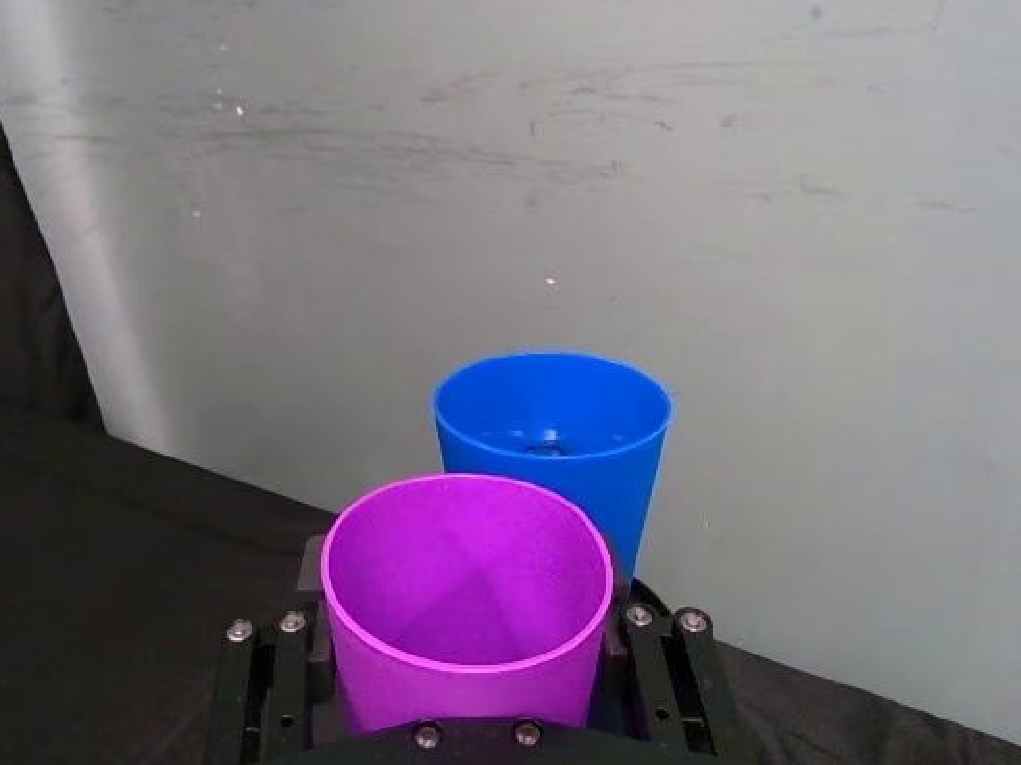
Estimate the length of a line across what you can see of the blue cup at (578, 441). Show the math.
Physical size ≈ 6.2 cm
Edges: (461, 370), (653, 488)
Size in the image = √((653 - 461)² + (488 - 370)²) = 225 px
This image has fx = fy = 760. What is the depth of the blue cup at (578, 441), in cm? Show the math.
Distance from the camera = focal length × physical size / size in the image = 760 × 6.2 / 225 = 20.9 cm
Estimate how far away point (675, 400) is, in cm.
62.6
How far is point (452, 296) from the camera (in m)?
0.699
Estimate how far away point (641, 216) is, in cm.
58.1
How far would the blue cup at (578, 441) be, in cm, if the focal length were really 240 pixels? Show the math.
Distance from the camera = focal length × physical size / size in the image = 240 × 6.2 / 225 = 6.6 cm
